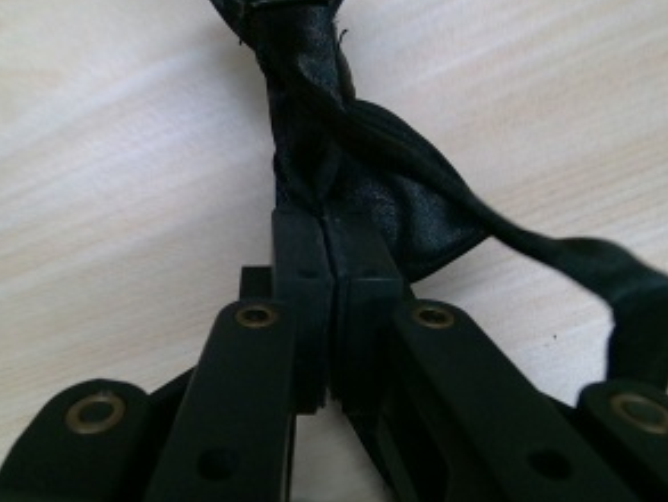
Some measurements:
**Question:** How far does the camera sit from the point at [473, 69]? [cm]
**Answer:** approx. 13.4 cm

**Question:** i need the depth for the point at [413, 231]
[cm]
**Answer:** approx. 10.3 cm

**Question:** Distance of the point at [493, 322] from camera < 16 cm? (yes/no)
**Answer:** yes

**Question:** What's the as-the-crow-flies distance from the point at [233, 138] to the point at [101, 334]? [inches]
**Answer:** approx. 2.5 in

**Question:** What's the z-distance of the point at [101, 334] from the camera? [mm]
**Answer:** approx. 124 mm

